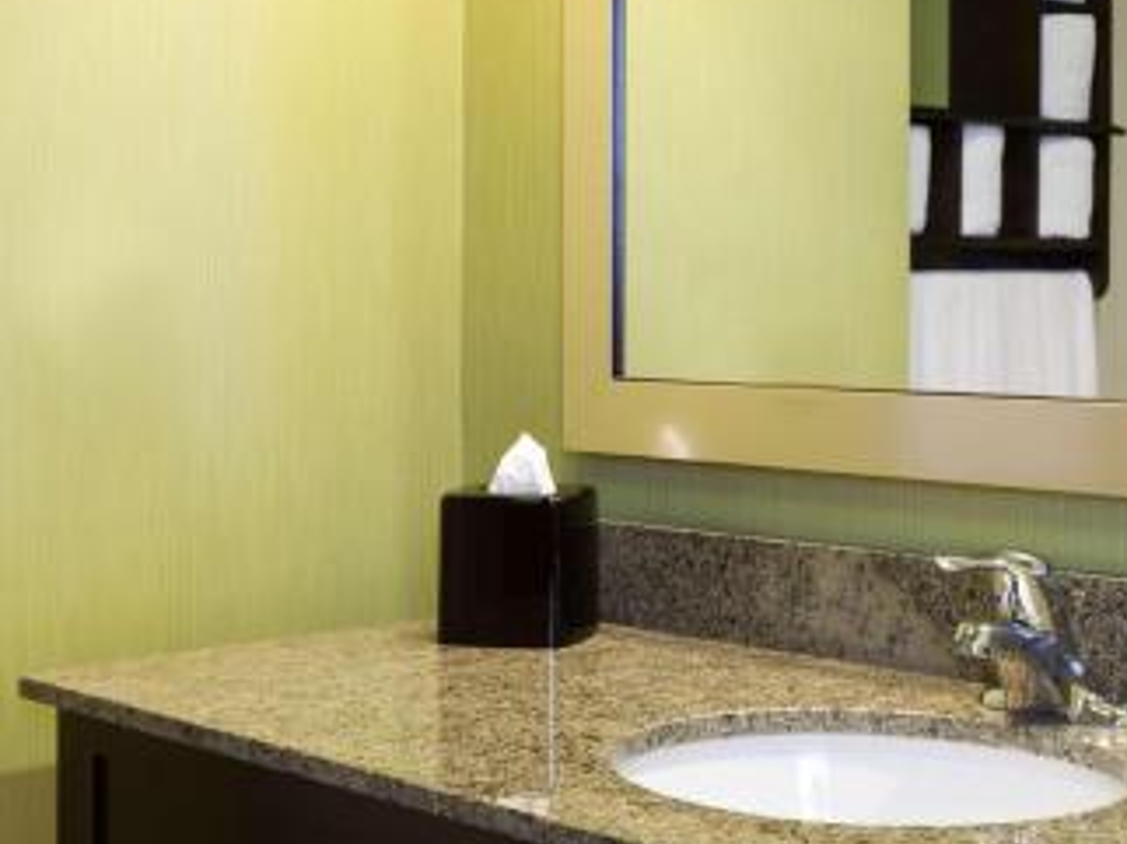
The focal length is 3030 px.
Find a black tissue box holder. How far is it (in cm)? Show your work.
Location: (516, 569)
Edge pixels: (439, 607), (593, 534)
Span in pixels = √((593 − 439)² + (607 − 534)²) = 170 px
Real span ≈ 16.3 cm
Depth = focal length × real span ÷ span in pixels = 3030 × 16.3 ÷ 170 = 290.5 cm
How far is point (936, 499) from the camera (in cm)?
280.2
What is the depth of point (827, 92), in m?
2.951
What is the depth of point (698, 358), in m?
3.027
